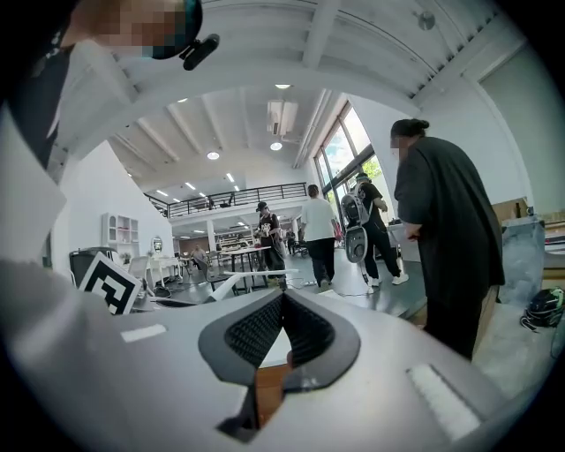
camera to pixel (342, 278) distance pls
about 2.010 m
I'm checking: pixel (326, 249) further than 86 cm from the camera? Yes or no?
yes
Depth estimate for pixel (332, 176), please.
about 4.740 m
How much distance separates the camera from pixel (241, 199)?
about 6.410 m
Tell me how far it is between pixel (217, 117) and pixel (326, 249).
about 5.998 m
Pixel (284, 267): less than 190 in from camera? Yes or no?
yes
